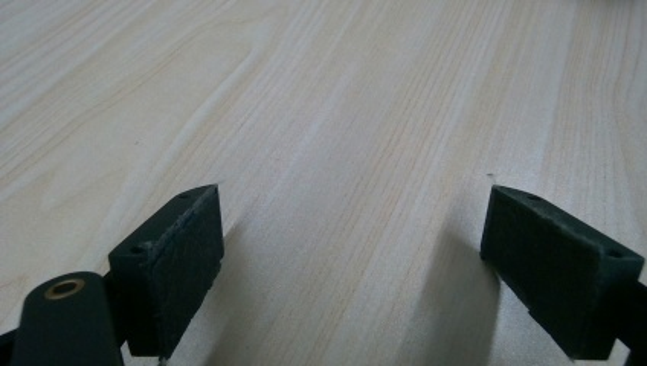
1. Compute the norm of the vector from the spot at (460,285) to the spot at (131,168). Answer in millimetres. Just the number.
115
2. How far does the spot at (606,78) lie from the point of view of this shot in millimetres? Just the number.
137
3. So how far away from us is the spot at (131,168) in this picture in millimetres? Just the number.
115
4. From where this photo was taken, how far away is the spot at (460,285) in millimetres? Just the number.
97
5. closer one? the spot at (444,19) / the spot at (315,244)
spot at (315,244)
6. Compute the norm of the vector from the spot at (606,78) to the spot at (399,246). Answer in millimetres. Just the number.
118
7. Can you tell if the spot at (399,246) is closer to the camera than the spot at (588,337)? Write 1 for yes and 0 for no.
0
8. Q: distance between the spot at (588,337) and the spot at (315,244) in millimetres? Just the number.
67
